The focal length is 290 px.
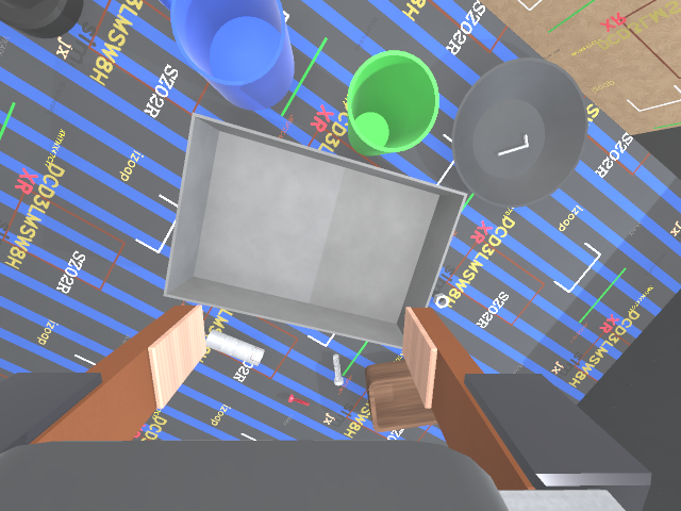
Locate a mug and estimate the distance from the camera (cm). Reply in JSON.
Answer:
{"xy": [236, 47], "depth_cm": 29.6}

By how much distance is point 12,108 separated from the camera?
29.9 cm

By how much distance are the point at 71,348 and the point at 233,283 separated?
0.727ft

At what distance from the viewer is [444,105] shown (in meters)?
0.324

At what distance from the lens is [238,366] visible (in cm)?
37.8

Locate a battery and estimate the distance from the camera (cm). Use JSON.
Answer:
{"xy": [234, 347], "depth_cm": 35.1}

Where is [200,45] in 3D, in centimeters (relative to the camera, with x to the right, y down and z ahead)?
(-13.4, -20.1, 27.5)

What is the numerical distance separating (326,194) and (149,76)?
0.220m

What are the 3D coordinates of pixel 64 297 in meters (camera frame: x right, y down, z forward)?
(-0.332, 0.050, 0.345)

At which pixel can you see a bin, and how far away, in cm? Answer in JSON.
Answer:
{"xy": [305, 234], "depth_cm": 34.3}

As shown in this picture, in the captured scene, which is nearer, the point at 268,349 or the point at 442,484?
the point at 442,484

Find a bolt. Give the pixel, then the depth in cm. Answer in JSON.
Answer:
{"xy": [337, 371], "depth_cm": 37.7}

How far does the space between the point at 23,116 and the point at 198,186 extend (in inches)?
7.90

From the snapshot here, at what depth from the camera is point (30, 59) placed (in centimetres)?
29.1

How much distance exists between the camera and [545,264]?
37.2 cm

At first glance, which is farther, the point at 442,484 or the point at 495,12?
the point at 495,12

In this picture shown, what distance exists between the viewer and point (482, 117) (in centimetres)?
32.5

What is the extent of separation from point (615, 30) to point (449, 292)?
19.82 inches

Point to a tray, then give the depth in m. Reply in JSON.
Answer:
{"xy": [395, 398], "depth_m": 0.399}

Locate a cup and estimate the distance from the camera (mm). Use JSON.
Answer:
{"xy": [391, 103], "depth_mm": 283}

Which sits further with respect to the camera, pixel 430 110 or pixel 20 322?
pixel 20 322

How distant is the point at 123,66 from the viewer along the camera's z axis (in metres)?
0.297

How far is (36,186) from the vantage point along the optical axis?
31.7 cm
